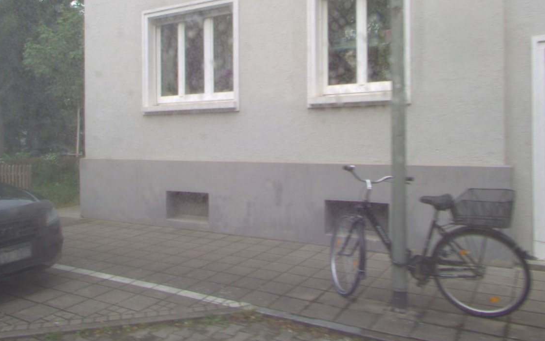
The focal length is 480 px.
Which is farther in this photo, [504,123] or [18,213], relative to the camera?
[504,123]

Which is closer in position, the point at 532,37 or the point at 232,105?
the point at 532,37

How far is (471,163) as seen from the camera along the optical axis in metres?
5.35

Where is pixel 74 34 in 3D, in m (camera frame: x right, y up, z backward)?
(-6.83, 4.47, -15.89)

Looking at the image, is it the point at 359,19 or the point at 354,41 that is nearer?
the point at 359,19

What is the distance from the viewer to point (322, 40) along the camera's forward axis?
627cm

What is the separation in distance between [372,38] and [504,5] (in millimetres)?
1679

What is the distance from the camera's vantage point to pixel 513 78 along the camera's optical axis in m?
5.22

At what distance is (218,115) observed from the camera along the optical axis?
22.8 feet

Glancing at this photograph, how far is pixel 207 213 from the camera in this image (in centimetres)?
733

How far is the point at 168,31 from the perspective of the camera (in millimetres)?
7994

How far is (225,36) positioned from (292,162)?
249 cm

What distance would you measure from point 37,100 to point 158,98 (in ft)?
88.6

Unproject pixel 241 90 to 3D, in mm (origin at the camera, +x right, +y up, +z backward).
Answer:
(-453, 1093, -6719)

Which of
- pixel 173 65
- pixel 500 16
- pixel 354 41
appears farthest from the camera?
pixel 173 65

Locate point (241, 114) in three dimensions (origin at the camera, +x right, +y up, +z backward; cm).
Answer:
(-45, 76, -674)

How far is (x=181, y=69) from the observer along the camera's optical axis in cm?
747

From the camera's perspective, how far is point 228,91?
7.23m

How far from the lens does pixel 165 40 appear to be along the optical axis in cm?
798

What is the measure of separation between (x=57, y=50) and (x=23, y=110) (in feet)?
54.2

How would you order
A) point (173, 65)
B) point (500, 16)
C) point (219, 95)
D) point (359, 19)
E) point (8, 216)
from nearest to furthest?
point (8, 216) < point (500, 16) < point (359, 19) < point (219, 95) < point (173, 65)

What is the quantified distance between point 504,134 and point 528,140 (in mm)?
248

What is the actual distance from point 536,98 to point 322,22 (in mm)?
2657
